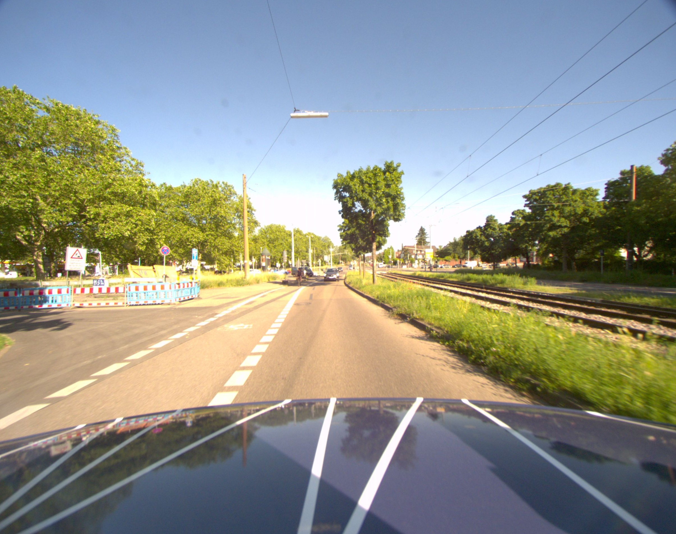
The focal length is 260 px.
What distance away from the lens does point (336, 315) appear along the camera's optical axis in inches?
351

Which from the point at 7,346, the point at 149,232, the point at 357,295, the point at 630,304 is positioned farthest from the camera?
the point at 149,232

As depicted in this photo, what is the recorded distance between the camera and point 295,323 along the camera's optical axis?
7911mm

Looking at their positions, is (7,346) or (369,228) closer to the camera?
(7,346)

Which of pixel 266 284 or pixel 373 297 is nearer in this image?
pixel 373 297

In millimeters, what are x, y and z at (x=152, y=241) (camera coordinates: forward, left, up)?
(25832, 19008, 2632)

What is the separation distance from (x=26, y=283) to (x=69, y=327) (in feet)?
51.0

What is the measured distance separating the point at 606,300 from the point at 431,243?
207 ft

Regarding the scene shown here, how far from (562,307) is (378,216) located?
9.67 m

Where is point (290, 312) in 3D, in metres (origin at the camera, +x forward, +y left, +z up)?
(9.80, 1.84, -1.75)

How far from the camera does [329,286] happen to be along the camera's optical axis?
22.7 m

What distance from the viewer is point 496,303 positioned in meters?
11.1

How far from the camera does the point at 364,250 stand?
28.6m

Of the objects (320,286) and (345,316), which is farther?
(320,286)

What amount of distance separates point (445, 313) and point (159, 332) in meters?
8.10

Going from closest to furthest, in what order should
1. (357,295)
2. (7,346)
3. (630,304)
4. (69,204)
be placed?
(7,346)
(630,304)
(357,295)
(69,204)

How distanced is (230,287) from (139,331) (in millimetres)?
14580

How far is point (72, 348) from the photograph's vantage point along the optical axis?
5.92 meters

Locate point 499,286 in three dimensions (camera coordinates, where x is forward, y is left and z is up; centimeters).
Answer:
(1770, -1103, -133)

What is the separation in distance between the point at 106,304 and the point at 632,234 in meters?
41.7

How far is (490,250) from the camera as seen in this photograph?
5431cm

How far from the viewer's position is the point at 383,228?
676 inches

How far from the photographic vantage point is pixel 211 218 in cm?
4226
